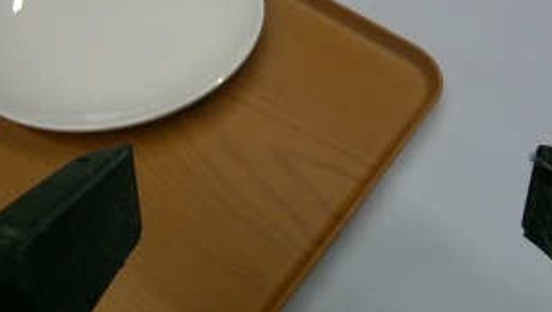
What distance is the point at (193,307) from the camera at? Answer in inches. Close to 7.7 in.
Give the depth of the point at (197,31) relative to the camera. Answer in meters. Roughly 0.279 m.
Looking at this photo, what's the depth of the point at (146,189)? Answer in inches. 8.9 in.
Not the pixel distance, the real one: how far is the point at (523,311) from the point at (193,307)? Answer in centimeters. Roughly 16.2 cm in a straight line.
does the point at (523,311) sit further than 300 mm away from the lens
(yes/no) No
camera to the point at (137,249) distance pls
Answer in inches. Somewhere near 8.2 in.
